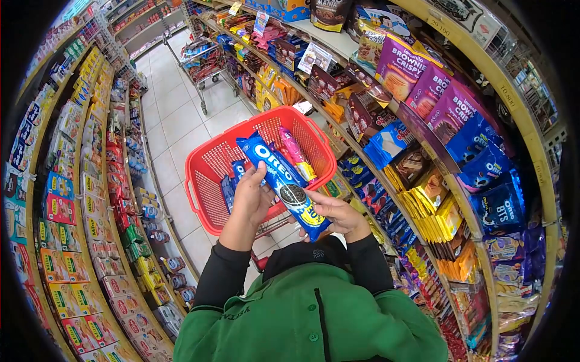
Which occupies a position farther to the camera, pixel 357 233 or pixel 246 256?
pixel 357 233

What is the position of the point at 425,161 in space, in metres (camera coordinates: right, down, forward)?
(0.437, -0.072, 0.482)

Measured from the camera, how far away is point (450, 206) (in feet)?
1.171

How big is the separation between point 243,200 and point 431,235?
535 millimetres

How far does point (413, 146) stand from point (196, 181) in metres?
0.673

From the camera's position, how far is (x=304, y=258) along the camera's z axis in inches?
15.56

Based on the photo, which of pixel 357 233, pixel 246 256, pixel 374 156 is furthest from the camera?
pixel 374 156

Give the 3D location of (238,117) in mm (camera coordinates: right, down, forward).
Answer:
(-391, -509, 1327)

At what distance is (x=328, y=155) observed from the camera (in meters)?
0.476

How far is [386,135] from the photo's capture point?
1.580 feet

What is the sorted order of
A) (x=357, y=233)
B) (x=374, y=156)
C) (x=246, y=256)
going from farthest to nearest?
(x=374, y=156) > (x=357, y=233) > (x=246, y=256)

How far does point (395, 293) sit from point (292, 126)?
55.4 cm

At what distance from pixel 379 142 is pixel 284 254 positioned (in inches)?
15.46

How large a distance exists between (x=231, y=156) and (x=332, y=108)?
37.8 centimetres

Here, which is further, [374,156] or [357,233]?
[374,156]

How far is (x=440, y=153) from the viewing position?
0.296 meters

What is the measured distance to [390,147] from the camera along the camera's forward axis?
46.9cm

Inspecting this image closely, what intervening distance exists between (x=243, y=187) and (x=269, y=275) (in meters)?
0.237

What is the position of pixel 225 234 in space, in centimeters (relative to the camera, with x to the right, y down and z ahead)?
(-10.0, 8.0, 27.1)

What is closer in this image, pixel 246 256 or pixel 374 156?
pixel 246 256

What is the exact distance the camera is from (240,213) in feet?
0.890

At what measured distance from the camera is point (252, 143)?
32.2 centimetres

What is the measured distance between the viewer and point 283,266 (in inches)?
15.55
